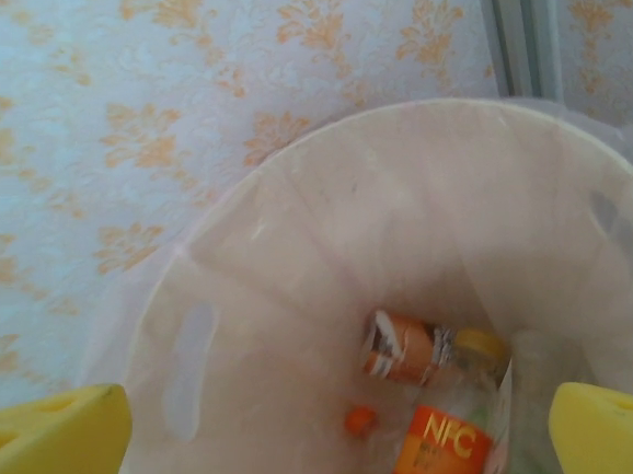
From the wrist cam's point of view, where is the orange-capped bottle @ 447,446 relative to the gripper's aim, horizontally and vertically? 0.077 m right, 0.189 m down
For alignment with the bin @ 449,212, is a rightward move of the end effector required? yes
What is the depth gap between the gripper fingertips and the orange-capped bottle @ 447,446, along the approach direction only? about 0.139 m
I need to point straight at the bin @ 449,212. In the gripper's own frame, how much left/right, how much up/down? 0.080 m right, 0.044 m down
